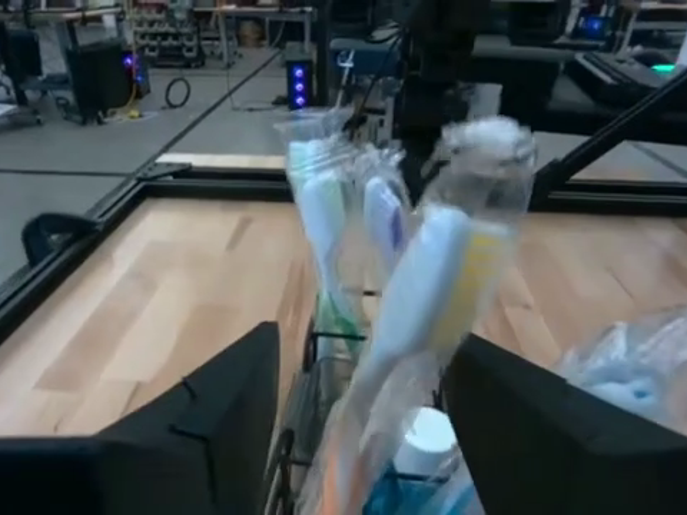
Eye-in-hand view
> Give me the depth of pixel 182,196.
around 24.1 inches
> Give me the depth of pixel 232,399.
around 2.7 inches
> Give me the depth of pixel 660,298.
around 18.1 inches
> Give me the depth of pixel 661,242.
around 21.8 inches
